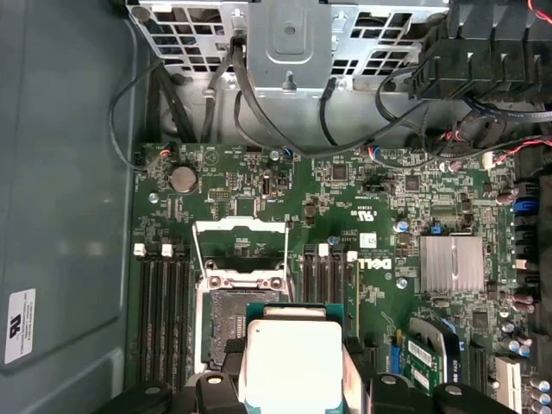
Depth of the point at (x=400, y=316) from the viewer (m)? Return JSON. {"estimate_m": 0.263}
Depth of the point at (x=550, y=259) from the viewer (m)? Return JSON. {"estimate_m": 0.233}
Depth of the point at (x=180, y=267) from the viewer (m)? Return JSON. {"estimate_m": 0.261}
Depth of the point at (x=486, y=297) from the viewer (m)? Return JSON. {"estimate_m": 0.264}
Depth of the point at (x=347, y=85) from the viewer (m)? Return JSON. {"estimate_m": 0.292}
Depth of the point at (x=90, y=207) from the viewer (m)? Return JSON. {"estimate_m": 0.214}
